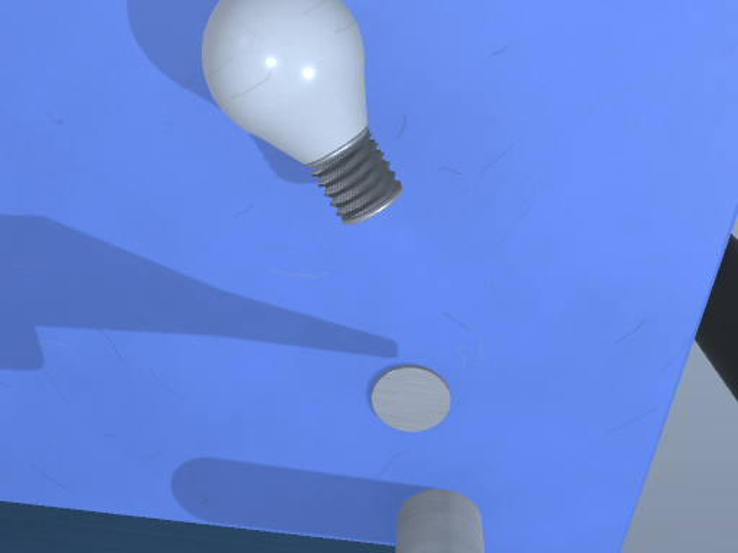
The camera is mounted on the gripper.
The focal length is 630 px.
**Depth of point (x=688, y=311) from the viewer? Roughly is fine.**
about 17 cm

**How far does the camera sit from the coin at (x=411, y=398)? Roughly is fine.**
about 19 cm

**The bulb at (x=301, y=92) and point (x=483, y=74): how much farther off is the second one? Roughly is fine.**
about 3 cm

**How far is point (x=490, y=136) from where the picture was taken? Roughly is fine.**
about 16 cm

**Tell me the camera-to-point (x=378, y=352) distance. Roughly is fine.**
about 19 cm

